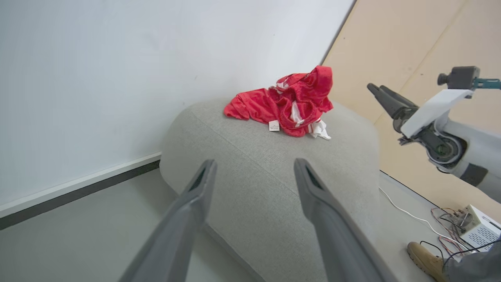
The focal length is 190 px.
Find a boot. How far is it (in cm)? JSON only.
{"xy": [425, 254], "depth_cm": 76.6}
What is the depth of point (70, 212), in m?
0.480
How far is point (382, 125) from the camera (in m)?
1.337
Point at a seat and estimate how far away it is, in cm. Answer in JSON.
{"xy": [266, 168], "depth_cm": 40.2}
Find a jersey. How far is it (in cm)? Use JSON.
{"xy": [290, 103], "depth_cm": 47.4}
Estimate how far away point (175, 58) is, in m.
0.516
